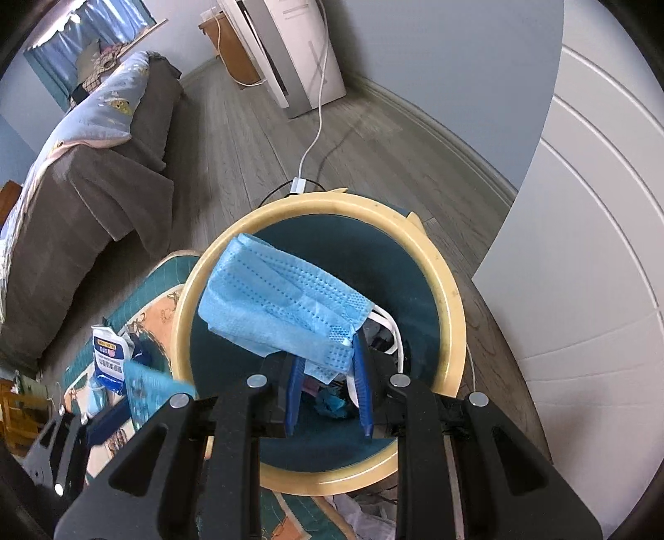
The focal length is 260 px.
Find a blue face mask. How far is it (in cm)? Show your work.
Location: (268, 300)
Edges: (263, 356), (308, 262)
Apparent size = sqrt((308 - 263)**2 + (356 - 262)**2) = 104 px
Real size ~ 4.5 cm
Distance from the camera = focal length * real size / apparent size = 260 * 4.5 / 104 = 11.2 cm
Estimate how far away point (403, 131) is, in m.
0.605
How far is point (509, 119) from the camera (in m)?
0.287
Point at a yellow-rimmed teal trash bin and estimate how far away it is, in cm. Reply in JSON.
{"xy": [377, 248], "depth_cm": 23.7}
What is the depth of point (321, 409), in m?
0.340
